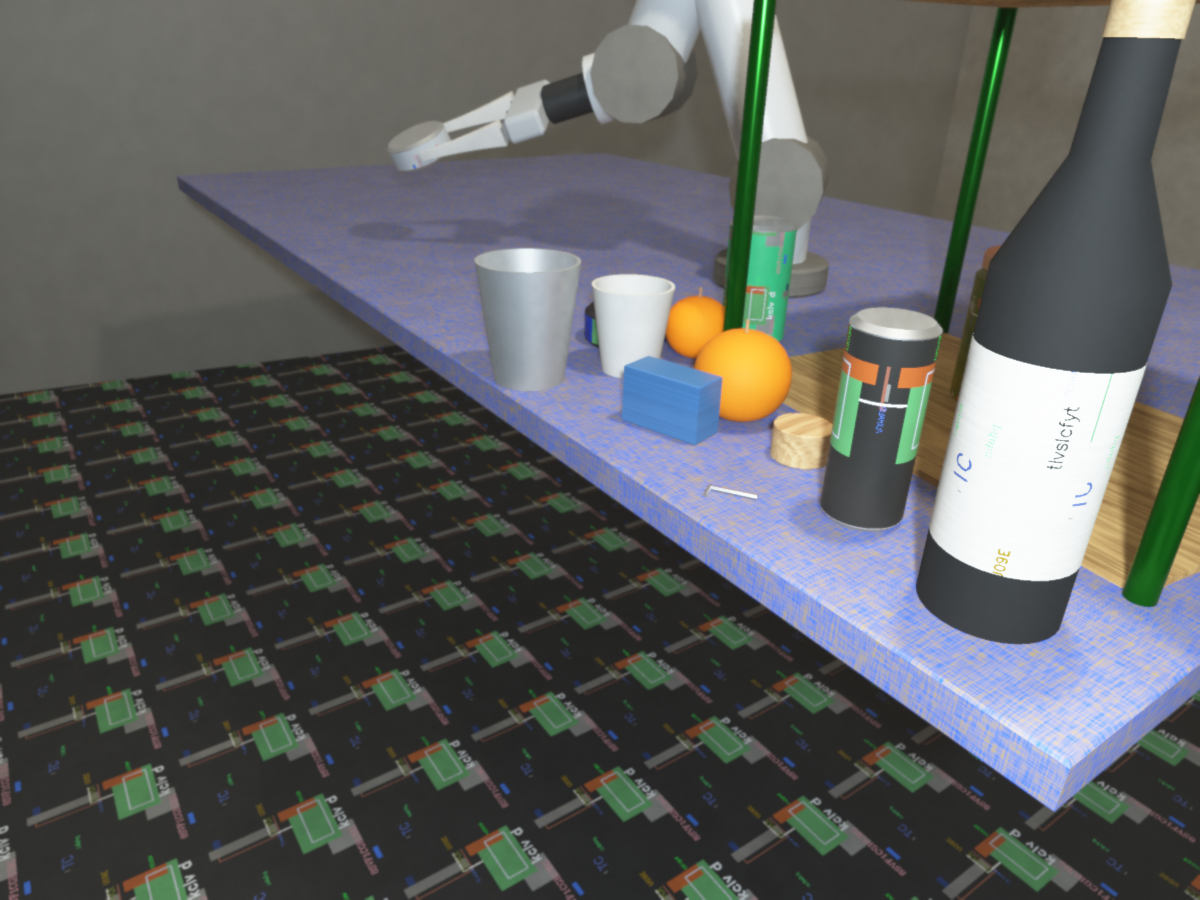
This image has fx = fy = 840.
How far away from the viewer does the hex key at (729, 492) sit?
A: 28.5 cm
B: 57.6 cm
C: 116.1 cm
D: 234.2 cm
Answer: B
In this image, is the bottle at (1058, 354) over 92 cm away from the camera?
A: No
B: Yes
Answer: A
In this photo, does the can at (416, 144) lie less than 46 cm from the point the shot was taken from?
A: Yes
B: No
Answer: B
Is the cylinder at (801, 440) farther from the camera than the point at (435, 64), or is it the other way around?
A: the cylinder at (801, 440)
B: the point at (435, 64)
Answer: B
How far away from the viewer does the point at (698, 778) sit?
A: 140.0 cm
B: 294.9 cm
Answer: A
